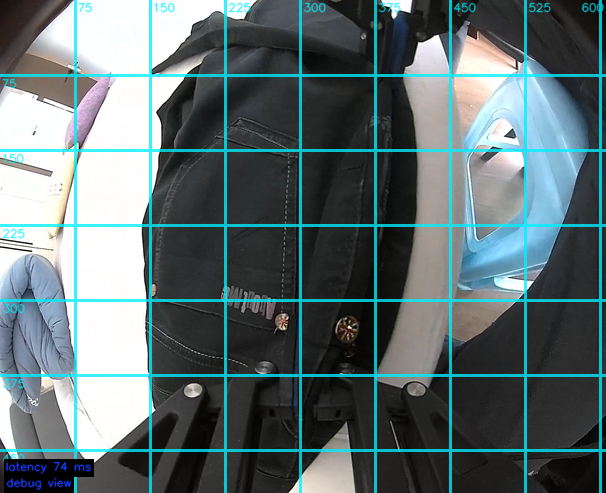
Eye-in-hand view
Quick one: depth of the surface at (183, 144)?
About 17.3 centimeters.

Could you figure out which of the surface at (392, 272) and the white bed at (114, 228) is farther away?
The white bed at (114, 228).

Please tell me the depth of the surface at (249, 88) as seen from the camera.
About 16.6 centimeters.

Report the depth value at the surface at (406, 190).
About 13.5 centimeters.

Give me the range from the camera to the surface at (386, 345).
About 13.1 centimeters.

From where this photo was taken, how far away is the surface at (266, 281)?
About 14.3 centimeters.

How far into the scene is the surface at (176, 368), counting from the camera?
About 13.3 centimeters.

